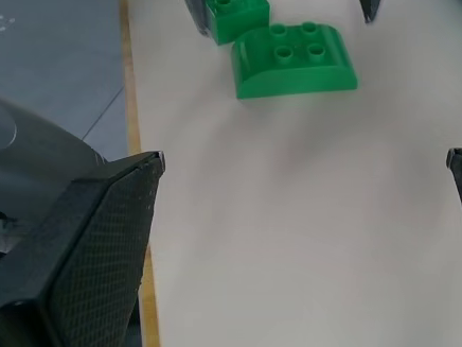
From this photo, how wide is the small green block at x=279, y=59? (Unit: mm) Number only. 35
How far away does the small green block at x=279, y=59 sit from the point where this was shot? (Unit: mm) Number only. 200
